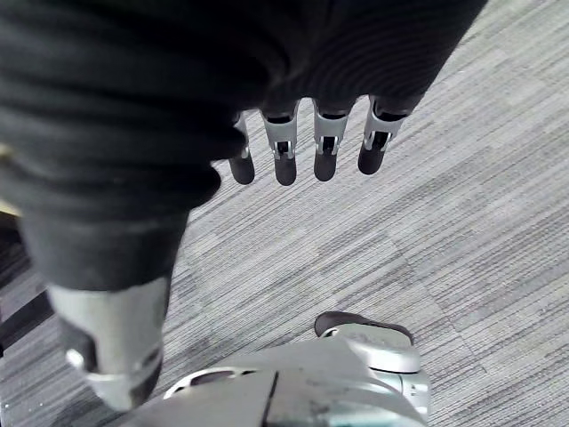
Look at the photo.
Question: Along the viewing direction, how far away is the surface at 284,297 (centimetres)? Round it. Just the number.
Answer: 61

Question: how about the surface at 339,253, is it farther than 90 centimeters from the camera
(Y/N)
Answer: N

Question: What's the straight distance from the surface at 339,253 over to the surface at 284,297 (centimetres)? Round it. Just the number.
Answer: 16

